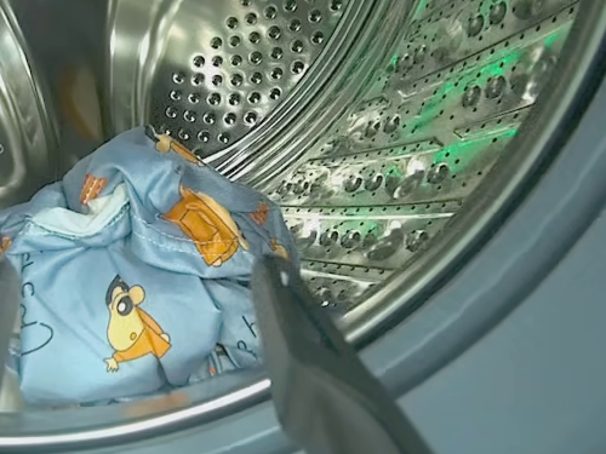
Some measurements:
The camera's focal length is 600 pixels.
Judging by eye, the point at (371,57) is 472 mm from the camera.
Judging by eye, the point at (332,396) is 84 mm from the camera.
Judging by eye, the point at (485,122) is 374 mm from the camera.
Judging by eye, the point at (450,418) is 197 mm from the camera.
Judging by eye, the point at (427,346) is 221 mm from the camera.
Judging by eye, the point at (269,12) is 452 mm from the camera.
The distance from the camera to the point at (266,13) is 450 mm.
The estimated distance from the point at (427,346) to the point at (269,12) is 314 mm.
